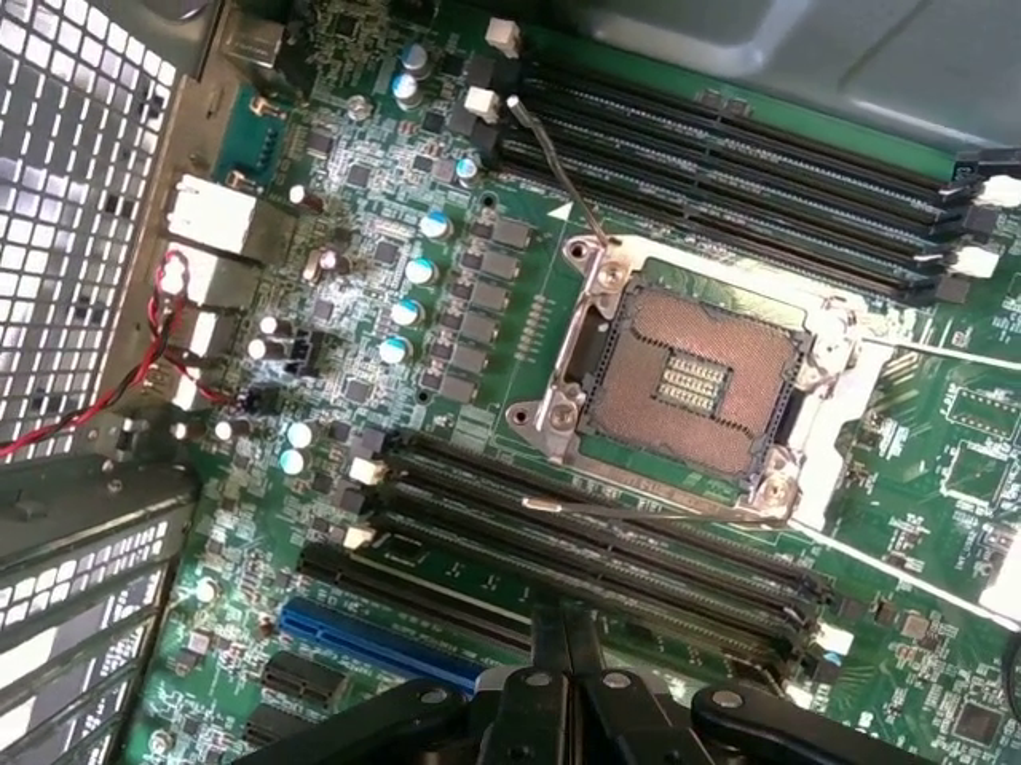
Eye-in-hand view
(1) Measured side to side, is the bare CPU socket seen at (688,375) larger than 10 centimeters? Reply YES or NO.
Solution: NO
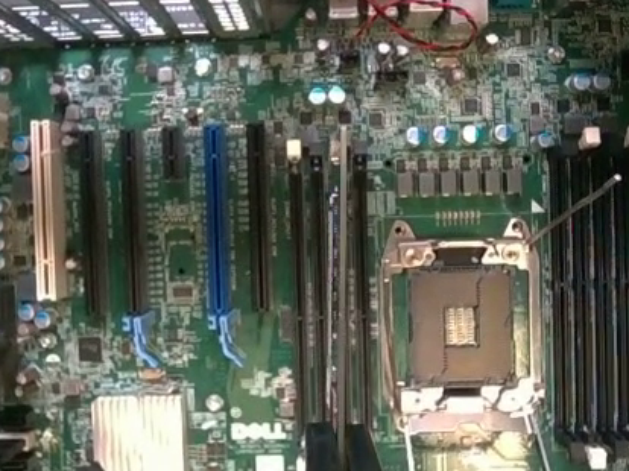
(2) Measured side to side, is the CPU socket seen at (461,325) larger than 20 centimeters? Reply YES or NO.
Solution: NO
